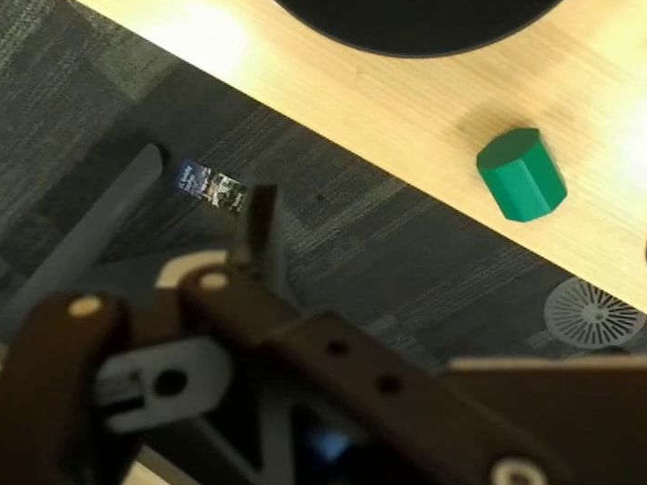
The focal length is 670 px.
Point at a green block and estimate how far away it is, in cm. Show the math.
Pixel: (517, 167)
Edge pixels: (500, 135), (542, 215)
Apparent span = sqrt((542 - 500)**2 + (215 - 135)**2) = 90 px
Physical span ~ 4.9 cm
Depth = focal length * physical span / apparent span = 670 * 4.9 / 90 = 36.5 cm
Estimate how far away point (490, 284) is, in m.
1.508
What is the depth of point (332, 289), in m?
1.594
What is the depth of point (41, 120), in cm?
147.3
